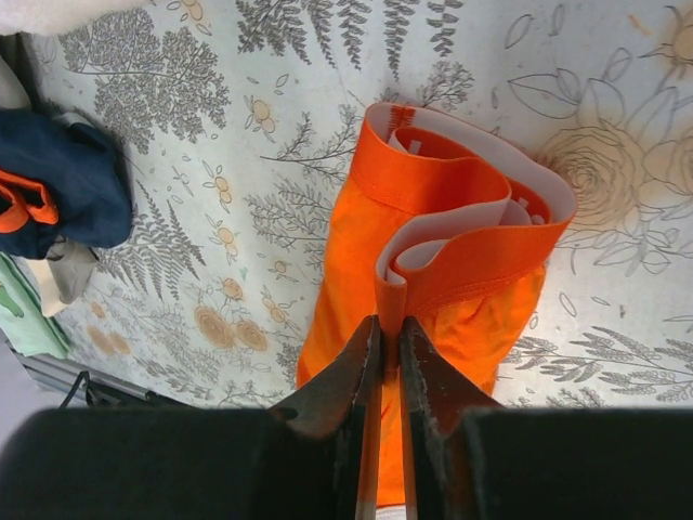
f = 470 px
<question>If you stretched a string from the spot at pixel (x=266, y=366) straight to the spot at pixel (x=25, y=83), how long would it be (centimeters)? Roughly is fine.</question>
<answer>approx. 25 centimetres</answer>
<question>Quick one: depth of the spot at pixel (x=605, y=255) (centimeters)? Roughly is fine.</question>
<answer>approx. 17 centimetres</answer>
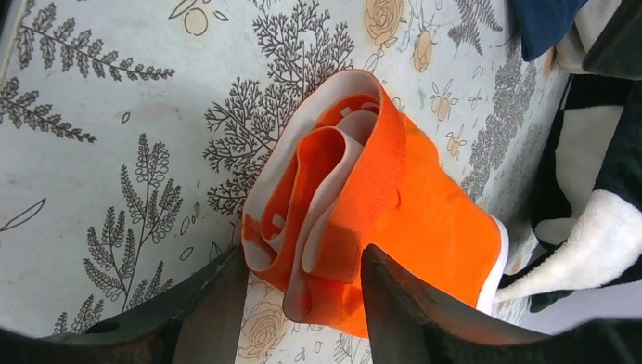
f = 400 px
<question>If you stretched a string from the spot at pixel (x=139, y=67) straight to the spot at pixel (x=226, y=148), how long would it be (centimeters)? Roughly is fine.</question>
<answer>approx. 4 centimetres</answer>
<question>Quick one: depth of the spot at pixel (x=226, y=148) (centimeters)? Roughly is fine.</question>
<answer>approx. 13 centimetres</answer>
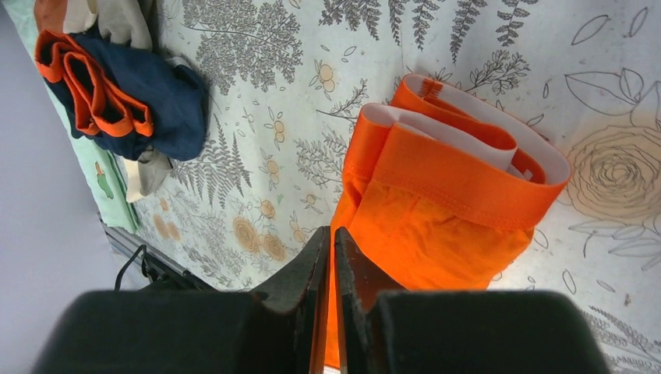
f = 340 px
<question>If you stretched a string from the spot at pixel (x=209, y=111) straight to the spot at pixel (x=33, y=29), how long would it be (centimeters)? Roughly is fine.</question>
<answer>approx. 40 centimetres</answer>
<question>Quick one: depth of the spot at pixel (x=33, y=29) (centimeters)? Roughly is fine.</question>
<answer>approx. 48 centimetres</answer>
